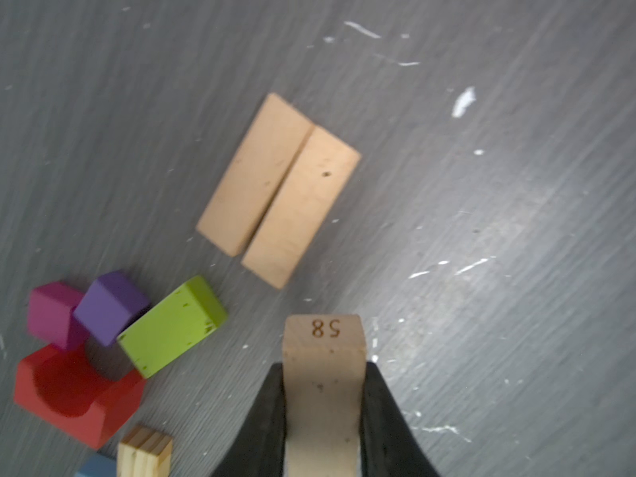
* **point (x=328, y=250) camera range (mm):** 144
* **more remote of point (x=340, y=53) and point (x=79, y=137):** point (x=79, y=137)
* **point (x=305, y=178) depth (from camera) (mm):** 124
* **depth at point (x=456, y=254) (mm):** 133
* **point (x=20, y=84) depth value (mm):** 159
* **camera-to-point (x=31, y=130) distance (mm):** 163
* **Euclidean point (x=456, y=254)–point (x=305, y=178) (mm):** 83
